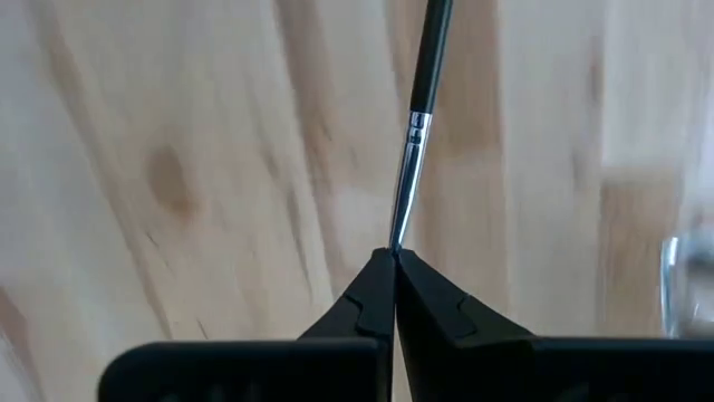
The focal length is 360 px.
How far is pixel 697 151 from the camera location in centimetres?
16.2

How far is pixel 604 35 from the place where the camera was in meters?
0.15

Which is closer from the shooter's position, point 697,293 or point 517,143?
point 517,143

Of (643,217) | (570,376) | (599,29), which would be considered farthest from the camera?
(643,217)

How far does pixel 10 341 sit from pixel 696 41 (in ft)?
1.17

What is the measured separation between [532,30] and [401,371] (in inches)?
7.07

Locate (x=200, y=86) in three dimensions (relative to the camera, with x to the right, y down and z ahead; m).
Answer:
(-0.069, -0.049, 0.152)

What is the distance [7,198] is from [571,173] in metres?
0.26

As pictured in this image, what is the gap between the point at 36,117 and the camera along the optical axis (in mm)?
155

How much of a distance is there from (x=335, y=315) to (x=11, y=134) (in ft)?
0.60

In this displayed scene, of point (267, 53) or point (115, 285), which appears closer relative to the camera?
point (267, 53)

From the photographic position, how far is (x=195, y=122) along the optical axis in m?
0.16

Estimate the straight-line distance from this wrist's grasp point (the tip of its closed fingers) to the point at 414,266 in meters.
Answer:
0.02

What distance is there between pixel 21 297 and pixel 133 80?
0.13 metres

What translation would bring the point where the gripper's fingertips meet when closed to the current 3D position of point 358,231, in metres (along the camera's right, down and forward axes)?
(-0.013, -0.004, 0.065)

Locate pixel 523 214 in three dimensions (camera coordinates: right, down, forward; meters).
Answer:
(0.076, 0.006, 0.172)

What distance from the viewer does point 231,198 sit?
0.551ft

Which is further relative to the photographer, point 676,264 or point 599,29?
point 676,264

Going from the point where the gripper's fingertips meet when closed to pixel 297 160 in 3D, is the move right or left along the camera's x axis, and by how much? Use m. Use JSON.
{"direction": "left", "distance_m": 0.040}

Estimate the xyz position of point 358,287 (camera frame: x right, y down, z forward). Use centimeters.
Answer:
(-0.1, 1.9, 7.9)

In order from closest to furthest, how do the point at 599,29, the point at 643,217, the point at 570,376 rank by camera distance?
1. the point at 570,376
2. the point at 599,29
3. the point at 643,217

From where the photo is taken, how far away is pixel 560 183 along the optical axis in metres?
0.17

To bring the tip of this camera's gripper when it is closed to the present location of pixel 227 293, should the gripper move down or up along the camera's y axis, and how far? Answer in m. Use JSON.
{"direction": "down", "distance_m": 0.028}

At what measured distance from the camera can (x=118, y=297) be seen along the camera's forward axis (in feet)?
0.60

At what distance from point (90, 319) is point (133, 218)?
66mm

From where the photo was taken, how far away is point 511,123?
158 millimetres

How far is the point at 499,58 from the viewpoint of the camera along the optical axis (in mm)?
150
